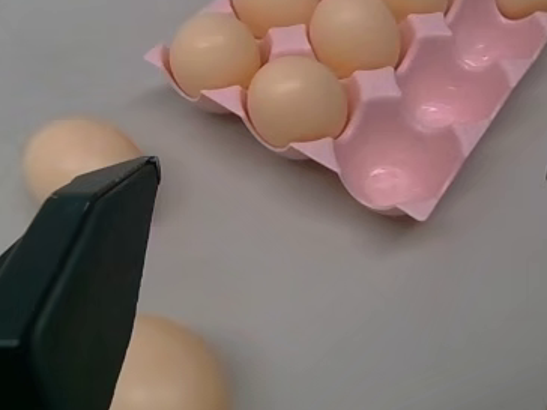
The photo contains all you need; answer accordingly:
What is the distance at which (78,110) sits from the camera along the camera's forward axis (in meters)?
0.266

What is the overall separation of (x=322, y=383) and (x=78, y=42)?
203 mm

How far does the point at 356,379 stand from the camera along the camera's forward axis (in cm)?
20.1

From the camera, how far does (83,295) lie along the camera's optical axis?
0.072 metres

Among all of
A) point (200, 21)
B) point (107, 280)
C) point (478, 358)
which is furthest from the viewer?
point (200, 21)

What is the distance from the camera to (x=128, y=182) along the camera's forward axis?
8.7 centimetres

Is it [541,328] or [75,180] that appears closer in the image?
[75,180]

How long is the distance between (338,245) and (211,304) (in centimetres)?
5.3

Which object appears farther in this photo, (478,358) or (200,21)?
(200,21)

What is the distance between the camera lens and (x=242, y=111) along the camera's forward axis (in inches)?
9.02

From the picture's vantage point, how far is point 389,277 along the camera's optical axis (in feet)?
0.730

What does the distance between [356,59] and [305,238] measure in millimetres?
77

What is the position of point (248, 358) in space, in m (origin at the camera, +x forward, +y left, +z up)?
(0.204, 0.008, -0.051)

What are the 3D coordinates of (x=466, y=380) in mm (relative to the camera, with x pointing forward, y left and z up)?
(201, -65, -59)

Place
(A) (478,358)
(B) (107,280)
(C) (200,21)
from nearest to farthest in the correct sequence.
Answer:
1. (B) (107,280)
2. (A) (478,358)
3. (C) (200,21)

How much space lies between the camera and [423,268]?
0.225 meters

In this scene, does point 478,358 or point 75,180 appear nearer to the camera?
point 75,180

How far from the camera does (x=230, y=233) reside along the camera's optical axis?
232mm

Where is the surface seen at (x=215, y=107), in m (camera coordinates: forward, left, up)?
(0.243, 0.024, 0.040)

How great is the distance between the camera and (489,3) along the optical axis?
0.908ft

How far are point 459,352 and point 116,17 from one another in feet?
0.761

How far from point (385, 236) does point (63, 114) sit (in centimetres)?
15.0

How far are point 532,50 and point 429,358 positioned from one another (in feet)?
0.496
